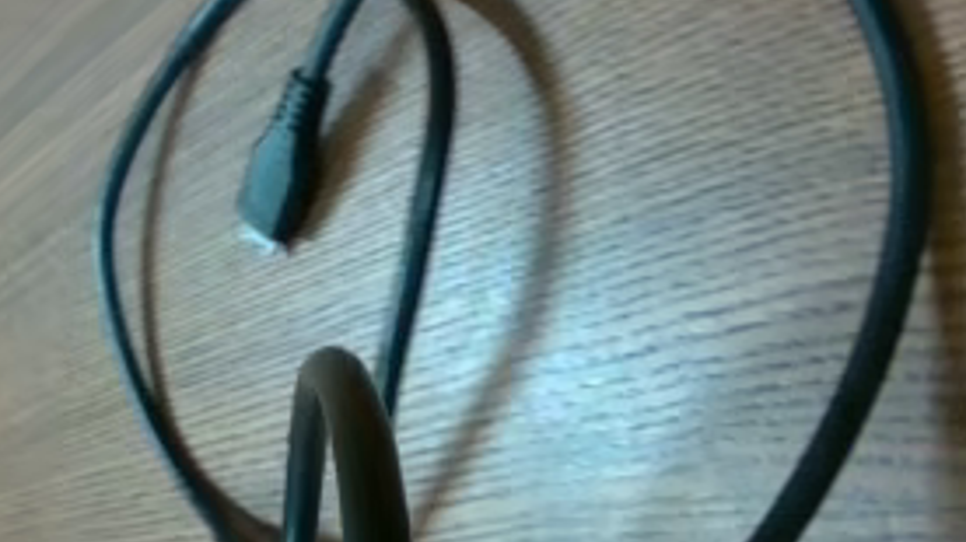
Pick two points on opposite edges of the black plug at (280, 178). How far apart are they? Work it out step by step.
Real size ≈ 4.0 cm
Endpoints: (263, 244), (308, 79)
Apparent size = √((308 − 263)² + (244 − 79)²) = 171 px
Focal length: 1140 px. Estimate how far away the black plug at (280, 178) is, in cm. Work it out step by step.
Distance from the camera = focal length × real size / apparent size = 1140 × 4.0 / 171 = 26.7 cm
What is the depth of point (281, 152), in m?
0.253
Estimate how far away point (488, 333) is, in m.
0.224
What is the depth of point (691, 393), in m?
0.191
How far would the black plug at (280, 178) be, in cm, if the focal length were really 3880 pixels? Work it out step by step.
Distance from the camera = focal length × real size / apparent size = 3880 × 4.0 / 171 = 90.8 cm
